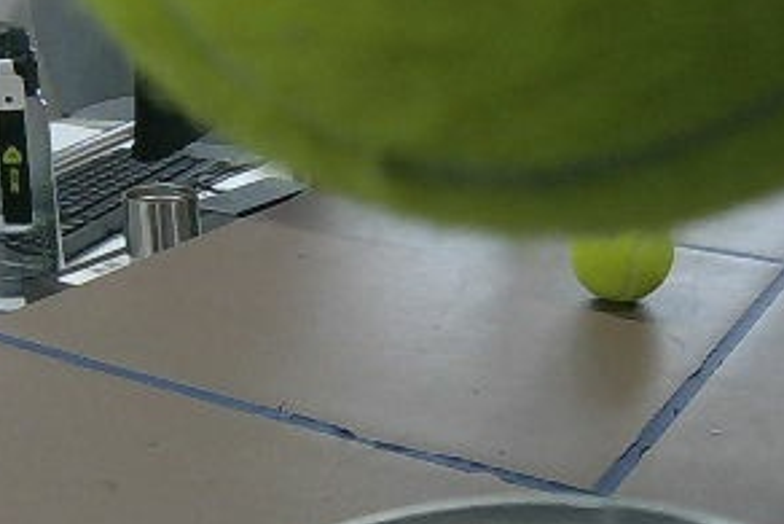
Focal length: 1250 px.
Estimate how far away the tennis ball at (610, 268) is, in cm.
78.5
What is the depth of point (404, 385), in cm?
68.7
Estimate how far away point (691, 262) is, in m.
0.904
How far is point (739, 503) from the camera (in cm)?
57.2
